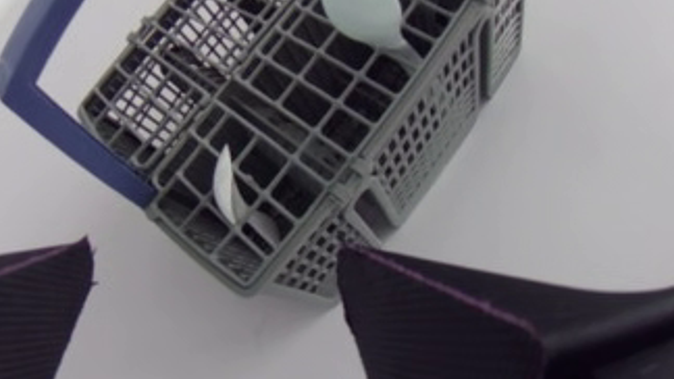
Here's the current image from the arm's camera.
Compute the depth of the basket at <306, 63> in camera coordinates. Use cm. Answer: 20 cm
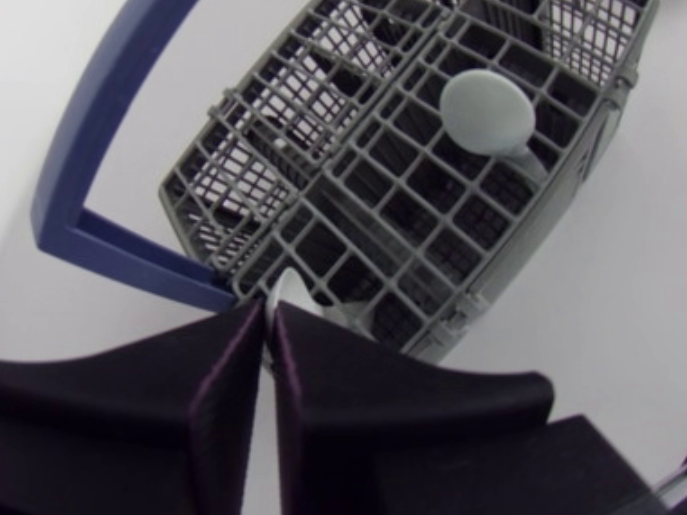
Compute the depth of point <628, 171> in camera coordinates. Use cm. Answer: 21 cm
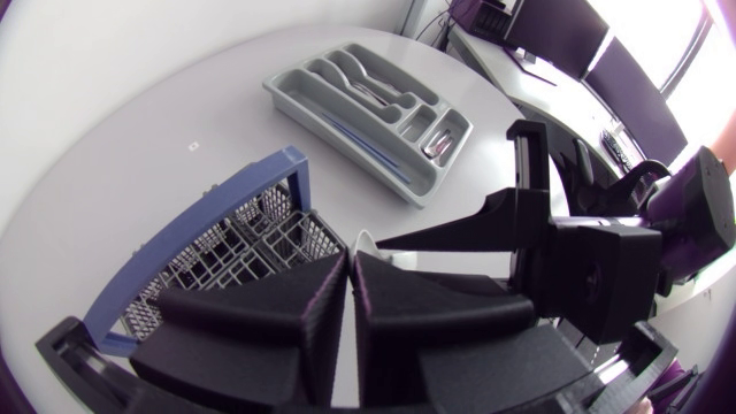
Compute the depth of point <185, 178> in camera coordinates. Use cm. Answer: 36 cm
